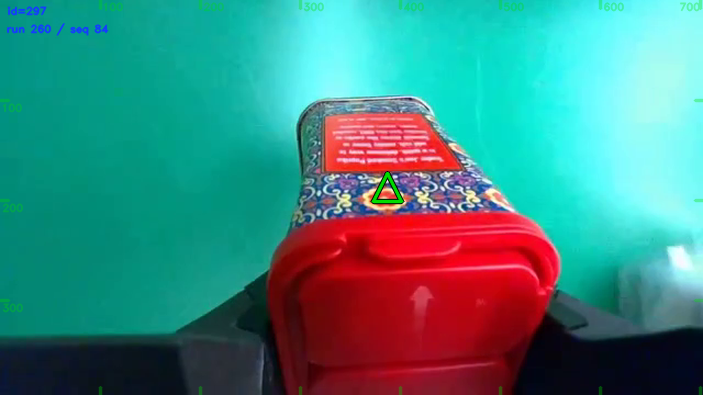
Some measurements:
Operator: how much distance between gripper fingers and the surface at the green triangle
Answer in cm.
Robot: 4.7
